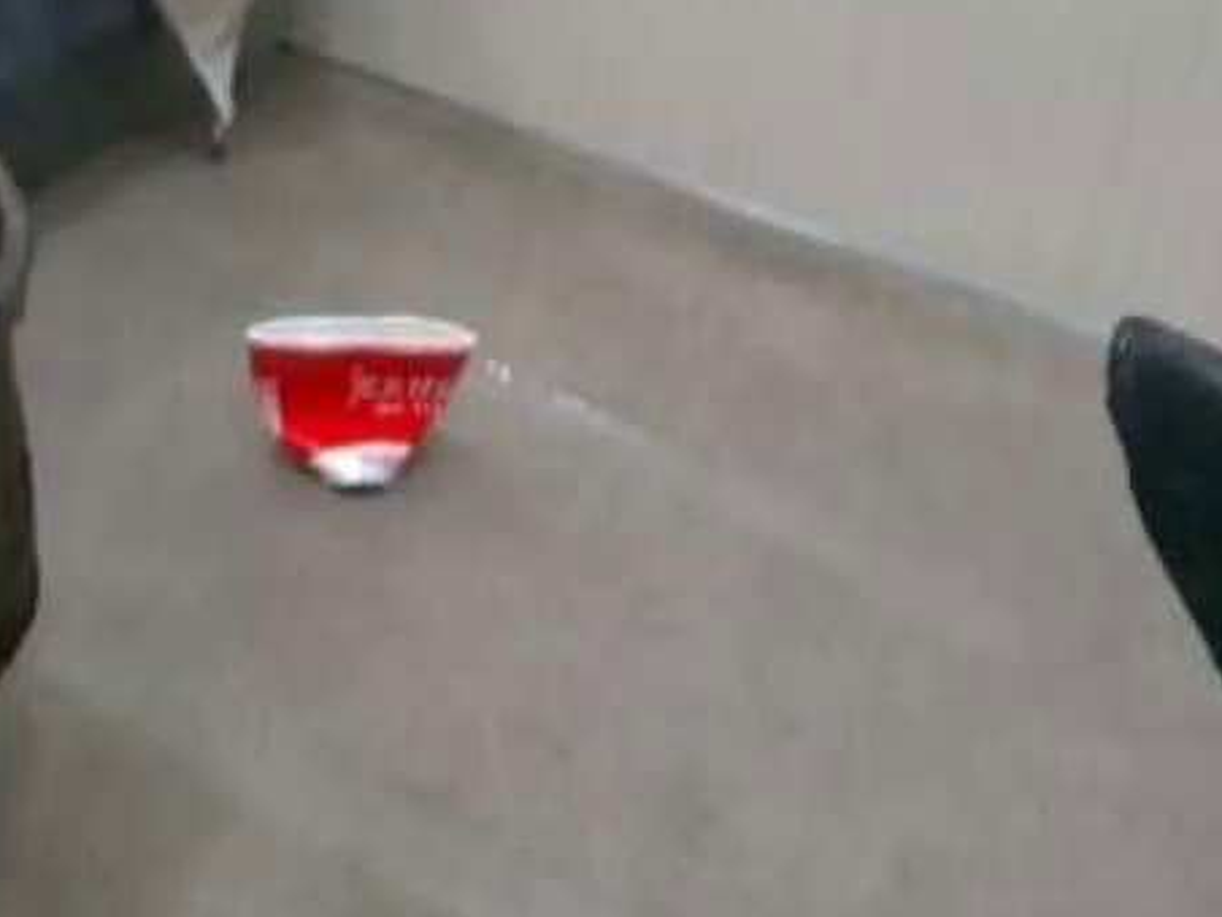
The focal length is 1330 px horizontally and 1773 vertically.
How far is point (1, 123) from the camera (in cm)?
109.8
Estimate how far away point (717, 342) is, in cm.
115.8
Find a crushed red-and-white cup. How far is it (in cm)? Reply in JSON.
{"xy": [355, 390], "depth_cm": 90.8}
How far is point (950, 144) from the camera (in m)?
1.284
